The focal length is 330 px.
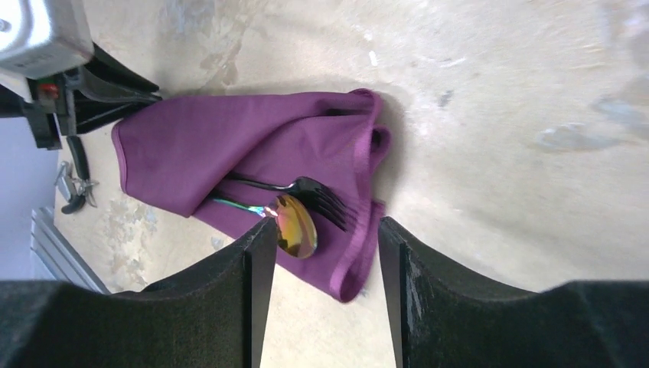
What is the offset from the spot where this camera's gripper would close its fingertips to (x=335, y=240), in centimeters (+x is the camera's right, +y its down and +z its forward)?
(0.5, 2.0, 8.1)

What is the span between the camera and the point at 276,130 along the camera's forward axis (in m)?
0.240

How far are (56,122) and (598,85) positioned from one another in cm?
35.0

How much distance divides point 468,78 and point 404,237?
0.114 meters

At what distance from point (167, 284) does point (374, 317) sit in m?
0.184

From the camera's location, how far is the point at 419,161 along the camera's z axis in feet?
0.663

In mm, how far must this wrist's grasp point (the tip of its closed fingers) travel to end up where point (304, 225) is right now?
76

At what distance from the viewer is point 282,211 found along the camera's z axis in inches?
8.90

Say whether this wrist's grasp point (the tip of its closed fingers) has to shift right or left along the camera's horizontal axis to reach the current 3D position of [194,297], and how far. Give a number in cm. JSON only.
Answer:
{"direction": "left", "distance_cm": 2.4}

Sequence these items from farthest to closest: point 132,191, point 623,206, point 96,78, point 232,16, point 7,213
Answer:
point 7,213 > point 132,191 > point 232,16 > point 96,78 > point 623,206

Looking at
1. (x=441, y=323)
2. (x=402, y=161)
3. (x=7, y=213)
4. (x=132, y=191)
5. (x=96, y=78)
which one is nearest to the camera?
(x=441, y=323)

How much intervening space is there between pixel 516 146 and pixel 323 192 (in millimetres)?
118

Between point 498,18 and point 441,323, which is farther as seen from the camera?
point 498,18

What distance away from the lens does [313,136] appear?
0.218 metres

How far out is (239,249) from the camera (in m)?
0.102

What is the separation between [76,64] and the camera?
0.178 m

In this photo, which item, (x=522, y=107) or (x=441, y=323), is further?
(x=522, y=107)

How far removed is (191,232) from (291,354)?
151mm

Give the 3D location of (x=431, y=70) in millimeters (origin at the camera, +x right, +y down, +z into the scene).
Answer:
(58, -69, 192)

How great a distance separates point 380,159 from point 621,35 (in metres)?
0.125

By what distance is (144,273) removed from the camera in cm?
38.6

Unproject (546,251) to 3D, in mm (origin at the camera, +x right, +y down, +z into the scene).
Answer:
(113, 33, 173)

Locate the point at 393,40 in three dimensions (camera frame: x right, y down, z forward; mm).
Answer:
(38, -91, 201)

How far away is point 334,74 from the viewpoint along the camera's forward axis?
0.225 m

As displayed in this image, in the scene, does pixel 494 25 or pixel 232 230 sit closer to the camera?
pixel 494 25

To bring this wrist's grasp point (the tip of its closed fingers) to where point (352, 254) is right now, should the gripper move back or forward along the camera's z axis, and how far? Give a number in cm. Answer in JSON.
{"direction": "forward", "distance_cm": 6.4}

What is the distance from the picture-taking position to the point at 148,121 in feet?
0.992
